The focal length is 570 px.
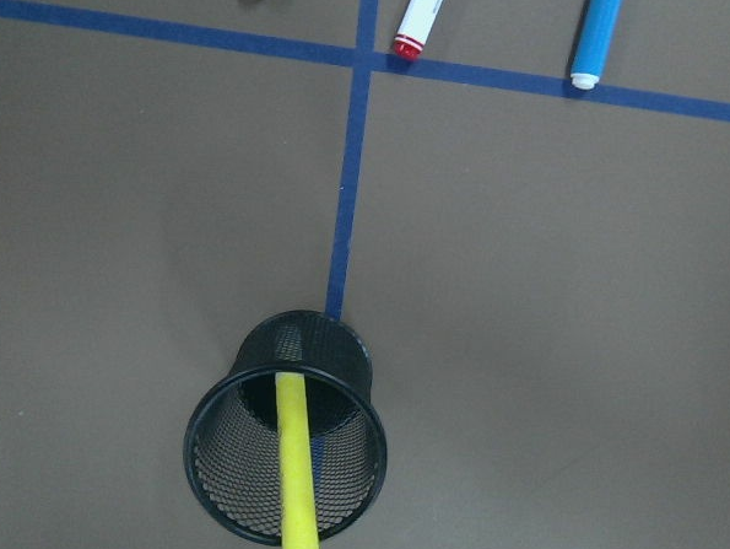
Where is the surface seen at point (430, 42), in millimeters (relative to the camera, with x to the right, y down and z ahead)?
(36, -127, 308)

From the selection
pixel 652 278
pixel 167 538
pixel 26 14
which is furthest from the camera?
pixel 167 538

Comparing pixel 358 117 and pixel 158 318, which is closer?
pixel 358 117

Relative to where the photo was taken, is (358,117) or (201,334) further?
(201,334)

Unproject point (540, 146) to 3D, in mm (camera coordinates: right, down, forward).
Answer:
(100, -73, 321)

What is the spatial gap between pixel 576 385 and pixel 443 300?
101 mm

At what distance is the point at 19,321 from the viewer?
0.337m

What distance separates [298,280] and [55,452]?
18.8cm

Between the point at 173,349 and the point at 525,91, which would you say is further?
the point at 173,349

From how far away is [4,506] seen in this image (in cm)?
36.2

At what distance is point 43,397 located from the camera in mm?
347

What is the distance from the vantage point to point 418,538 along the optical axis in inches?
14.68

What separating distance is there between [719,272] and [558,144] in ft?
0.420

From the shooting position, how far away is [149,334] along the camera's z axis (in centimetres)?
34.0

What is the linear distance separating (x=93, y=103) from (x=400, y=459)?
0.908ft

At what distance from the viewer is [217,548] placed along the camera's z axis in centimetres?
37.1

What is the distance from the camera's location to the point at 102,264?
13.02 inches

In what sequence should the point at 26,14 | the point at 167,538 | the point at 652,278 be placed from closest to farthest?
the point at 26,14, the point at 652,278, the point at 167,538

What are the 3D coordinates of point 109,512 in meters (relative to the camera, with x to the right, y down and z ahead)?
(-0.163, 0.152, 0.364)

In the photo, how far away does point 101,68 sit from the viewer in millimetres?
308

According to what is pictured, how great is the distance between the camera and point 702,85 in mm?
315

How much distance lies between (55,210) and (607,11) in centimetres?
32.2

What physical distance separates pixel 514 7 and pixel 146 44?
0.201m
